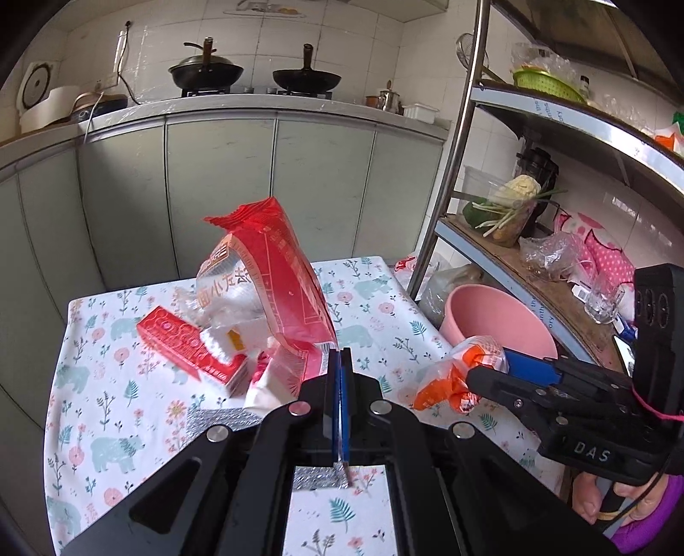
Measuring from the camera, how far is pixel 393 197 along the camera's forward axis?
44.60 inches

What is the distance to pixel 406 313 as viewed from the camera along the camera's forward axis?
1.177 feet

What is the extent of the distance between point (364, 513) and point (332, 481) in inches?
1.54

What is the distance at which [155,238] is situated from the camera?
81.9cm

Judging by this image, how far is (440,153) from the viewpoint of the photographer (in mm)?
1069

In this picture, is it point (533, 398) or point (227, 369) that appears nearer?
point (533, 398)

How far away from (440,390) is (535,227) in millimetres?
847

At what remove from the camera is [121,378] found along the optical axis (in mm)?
198

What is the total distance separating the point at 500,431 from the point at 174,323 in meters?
0.375

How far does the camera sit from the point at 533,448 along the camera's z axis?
0.193 m

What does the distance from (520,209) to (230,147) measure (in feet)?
2.958

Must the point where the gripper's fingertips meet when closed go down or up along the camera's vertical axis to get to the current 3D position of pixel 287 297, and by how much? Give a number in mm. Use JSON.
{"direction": "up", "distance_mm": 31}

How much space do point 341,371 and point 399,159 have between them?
3.692 ft

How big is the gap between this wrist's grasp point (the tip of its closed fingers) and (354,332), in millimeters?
194

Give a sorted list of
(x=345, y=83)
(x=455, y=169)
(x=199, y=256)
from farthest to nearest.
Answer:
(x=345, y=83) → (x=199, y=256) → (x=455, y=169)

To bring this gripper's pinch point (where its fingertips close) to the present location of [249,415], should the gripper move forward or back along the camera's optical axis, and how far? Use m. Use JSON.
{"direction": "forward", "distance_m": 0.076}

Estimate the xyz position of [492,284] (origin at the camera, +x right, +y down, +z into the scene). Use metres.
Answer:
(0.459, -0.019, 0.701)

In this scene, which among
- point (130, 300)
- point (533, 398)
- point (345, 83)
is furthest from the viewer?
point (345, 83)

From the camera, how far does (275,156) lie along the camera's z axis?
84.1 cm

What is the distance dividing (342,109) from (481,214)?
628 mm

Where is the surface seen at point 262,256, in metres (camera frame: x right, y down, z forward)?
(-0.039, -0.017, 0.127)

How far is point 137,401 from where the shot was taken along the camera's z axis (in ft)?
0.610

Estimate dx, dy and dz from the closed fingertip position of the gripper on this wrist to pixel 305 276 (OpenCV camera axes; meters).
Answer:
(-0.018, -0.043, 0.010)

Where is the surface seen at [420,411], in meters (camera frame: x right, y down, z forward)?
(0.082, 0.123, 0.240)

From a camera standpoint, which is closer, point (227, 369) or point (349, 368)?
point (349, 368)

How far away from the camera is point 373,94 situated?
1.261m

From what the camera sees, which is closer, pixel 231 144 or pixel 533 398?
pixel 533 398
